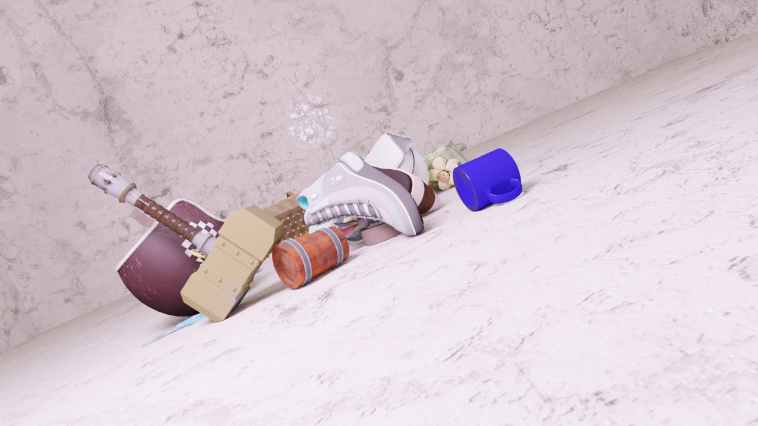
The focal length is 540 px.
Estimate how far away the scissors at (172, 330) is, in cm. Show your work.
Opposite edges: (141, 345), (203, 314)
Real size parallel to the image plane: about 12.8 cm
Apparent size = sqrt((203 - 141)^2 + (345 - 314)^2) = 69 px
Distance from the camera = focal length * real size / apparent size = 540 * 12.8 / 69 = 100.2 cm
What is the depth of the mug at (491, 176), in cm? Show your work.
Opposite edges: (458, 195), (518, 168)
Real size parallel to the image plane: about 10.8 cm
Apparent size = sqrt((518 - 458)^2 + (195 - 168)^2) = 66 px
Distance from the camera = focal length * real size / apparent size = 540 * 10.8 / 66 = 88.4 cm
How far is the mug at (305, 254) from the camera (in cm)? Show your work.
Opposite edges: (276, 273), (343, 234)
Real size parallel to the image plane: about 13.4 cm
Apparent size = sqrt((343 - 276)^2 + (273 - 234)^2) = 78 px
Distance from the camera = focal length * real size / apparent size = 540 * 13.4 / 78 = 92.8 cm
